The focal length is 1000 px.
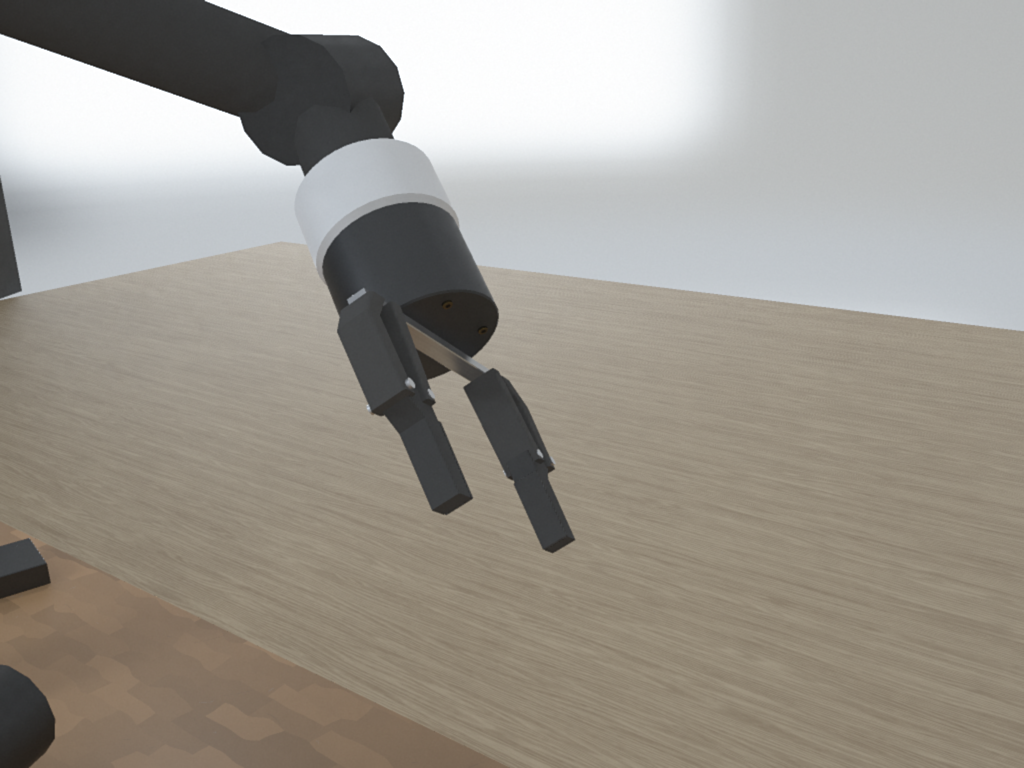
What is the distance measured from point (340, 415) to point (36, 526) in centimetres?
107.9

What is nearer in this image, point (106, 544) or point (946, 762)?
point (946, 762)

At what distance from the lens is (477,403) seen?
495 millimetres

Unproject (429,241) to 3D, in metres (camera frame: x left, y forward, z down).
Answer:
(0.037, 0.453, -0.064)

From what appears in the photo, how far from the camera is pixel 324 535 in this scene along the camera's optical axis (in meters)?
2.631

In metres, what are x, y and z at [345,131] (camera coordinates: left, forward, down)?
(0.082, 0.496, -0.125)

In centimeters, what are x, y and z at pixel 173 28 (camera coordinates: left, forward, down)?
(16.4, 48.7, -17.3)

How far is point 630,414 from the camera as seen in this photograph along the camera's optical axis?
342.7 cm

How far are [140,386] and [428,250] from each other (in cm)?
374.1

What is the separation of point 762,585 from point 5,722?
77.71 inches

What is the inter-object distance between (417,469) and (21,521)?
275.8 centimetres

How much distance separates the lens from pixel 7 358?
4.360 metres

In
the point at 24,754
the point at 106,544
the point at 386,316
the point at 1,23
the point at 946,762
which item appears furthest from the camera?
the point at 106,544

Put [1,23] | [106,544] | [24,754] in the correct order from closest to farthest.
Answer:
[1,23] → [24,754] → [106,544]

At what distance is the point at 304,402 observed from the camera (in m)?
3.663

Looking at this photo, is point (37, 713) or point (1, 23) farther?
point (37, 713)

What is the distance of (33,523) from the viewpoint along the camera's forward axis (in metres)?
2.760

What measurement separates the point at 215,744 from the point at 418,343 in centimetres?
46.4

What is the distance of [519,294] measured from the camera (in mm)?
5193

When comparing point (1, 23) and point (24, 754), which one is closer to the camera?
point (1, 23)

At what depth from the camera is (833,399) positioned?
3.502 meters

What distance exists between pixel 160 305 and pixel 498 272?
1.840 m

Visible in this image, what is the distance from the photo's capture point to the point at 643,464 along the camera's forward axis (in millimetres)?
3010
